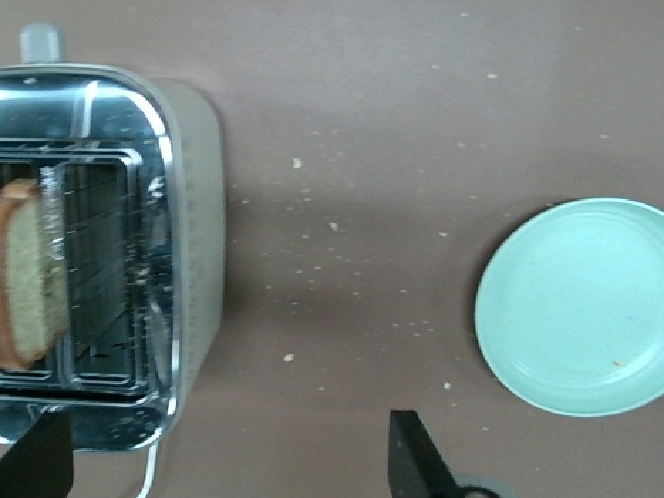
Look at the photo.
Operator: Compared with the jaws, is the toaster @ column 121, row 145 on the left or the right?
Robot: left
Operator: Suppose you drive the end effector forward by 30 centimetres. Would you still come up short of the bread slice @ column 20, row 315? (yes/no)
Robot: no
Operator: From the jaws, how far left or right is the bread slice @ column 20, row 315, in centimetres? No need to be exact.
Robot: left by 13 centimetres
Operator: how far is the plate @ column 595, row 298 off the gripper centerline, left or right, in centimetres? No need to be exact.
Robot: right by 30 centimetres
Operator: With 10 centimetres more along my pointing direction, would I still be short of the toaster @ column 121, row 145? (yes/no)
Robot: yes
Operator: Should the arm shift up or down, in the image from its camera, to be aimed at the toaster @ column 121, row 145?
Robot: up
Operator: How far must the jaws travel forward to reach the level of the plate @ column 595, row 298, in centimetres? No need to be exact.
Robot: about 32 centimetres
